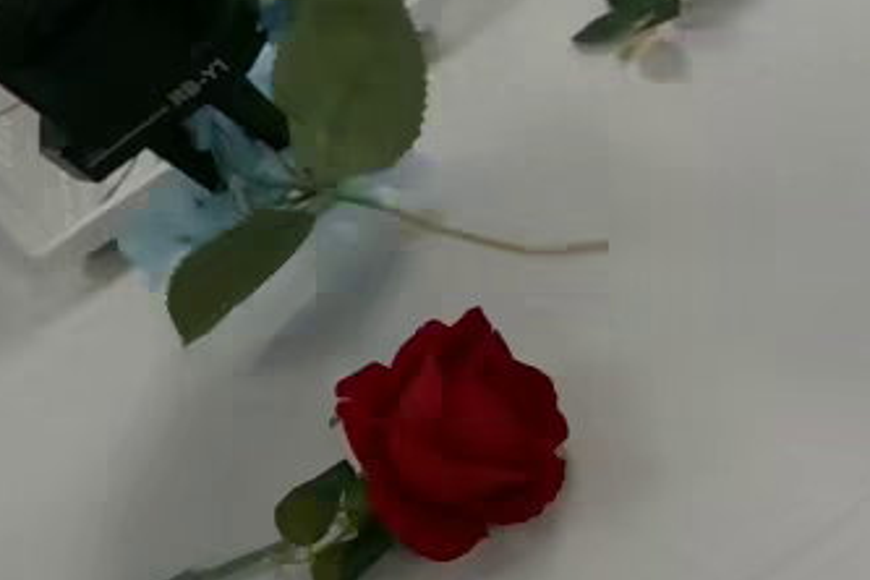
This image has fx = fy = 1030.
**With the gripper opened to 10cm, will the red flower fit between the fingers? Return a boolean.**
True

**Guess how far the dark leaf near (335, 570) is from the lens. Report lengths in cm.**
44.1cm.

